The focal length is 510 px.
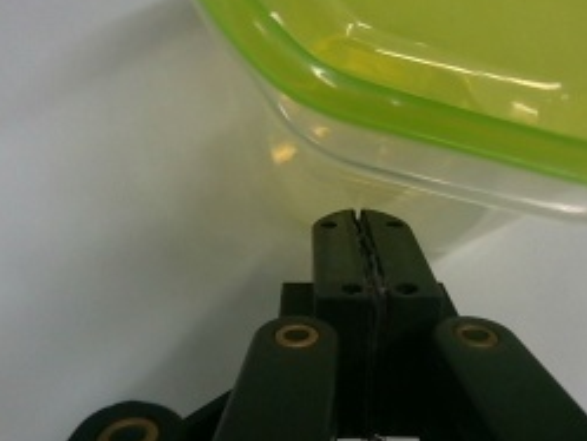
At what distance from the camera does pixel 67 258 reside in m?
0.118

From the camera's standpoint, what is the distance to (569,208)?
0.139 meters

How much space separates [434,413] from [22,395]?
0.082 metres

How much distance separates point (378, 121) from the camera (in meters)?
0.130

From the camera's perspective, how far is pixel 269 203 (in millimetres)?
128

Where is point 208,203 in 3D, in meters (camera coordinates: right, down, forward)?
(-0.021, -0.004, 0.129)

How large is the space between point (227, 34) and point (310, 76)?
2.8 centimetres

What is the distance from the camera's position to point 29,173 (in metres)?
0.126

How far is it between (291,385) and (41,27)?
0.135 metres

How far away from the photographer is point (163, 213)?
12.7cm

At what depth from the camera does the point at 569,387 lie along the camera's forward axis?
119 millimetres

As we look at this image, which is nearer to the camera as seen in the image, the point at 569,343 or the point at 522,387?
the point at 522,387

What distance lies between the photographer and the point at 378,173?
12.6 centimetres

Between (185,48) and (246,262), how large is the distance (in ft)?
0.228

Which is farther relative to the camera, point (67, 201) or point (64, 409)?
point (67, 201)

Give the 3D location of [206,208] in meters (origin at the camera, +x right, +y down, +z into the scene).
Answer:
(-0.022, -0.003, 0.129)

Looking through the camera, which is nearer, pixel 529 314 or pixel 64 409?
pixel 64 409

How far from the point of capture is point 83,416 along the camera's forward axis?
10.3cm

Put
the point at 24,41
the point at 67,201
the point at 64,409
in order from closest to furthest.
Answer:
the point at 64,409 → the point at 67,201 → the point at 24,41

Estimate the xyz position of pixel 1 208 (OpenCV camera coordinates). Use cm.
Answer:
(-6.8, -0.3, 12.1)

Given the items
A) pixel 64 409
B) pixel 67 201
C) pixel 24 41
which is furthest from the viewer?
pixel 24 41

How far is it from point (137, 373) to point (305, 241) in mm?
47

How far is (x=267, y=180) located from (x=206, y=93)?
36 millimetres
